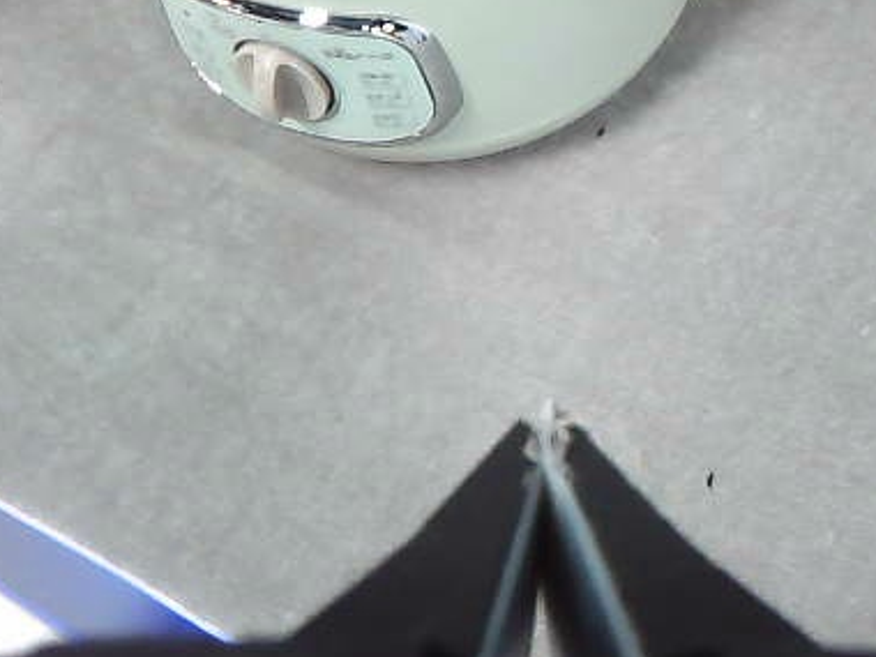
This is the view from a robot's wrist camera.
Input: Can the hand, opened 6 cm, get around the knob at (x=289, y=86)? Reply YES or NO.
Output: YES
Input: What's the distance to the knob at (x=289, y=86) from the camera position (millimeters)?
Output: Roughly 388 mm
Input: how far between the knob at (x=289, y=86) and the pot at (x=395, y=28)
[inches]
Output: Roughly 2.0 in
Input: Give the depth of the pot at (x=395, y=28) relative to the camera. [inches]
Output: Roughly 14.4 in
